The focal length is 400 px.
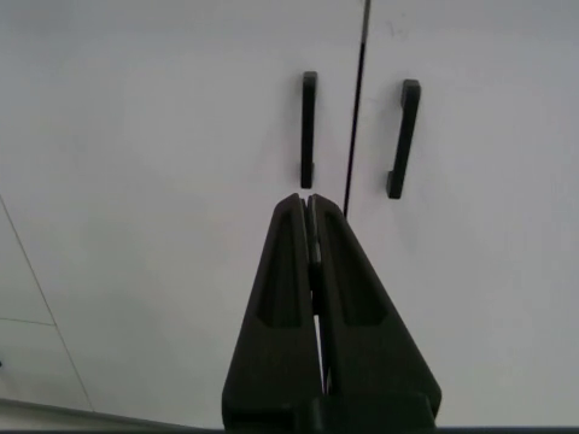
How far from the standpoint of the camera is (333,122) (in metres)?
0.35

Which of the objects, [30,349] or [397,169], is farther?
[30,349]

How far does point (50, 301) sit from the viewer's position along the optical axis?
526 mm

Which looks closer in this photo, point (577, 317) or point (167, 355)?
point (577, 317)

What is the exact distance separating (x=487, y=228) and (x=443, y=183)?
0.224 ft

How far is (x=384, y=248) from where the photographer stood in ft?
1.35

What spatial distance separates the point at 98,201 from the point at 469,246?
395 millimetres

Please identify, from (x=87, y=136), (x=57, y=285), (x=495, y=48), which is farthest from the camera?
(x=57, y=285)

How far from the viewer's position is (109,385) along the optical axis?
2.013 feet

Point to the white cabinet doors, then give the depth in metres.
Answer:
[197, 181], 0.400 metres

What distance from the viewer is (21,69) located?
0.36 meters

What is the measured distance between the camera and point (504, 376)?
0.49m

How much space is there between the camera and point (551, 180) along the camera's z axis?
1.152 ft

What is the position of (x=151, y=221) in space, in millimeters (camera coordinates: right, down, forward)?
(-155, 6, 434)

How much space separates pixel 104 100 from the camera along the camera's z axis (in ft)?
1.20

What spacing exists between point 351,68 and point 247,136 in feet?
0.36

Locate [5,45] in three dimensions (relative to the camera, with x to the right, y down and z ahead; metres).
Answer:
(-0.257, -0.156, 0.347)

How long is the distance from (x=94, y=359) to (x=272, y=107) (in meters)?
0.48
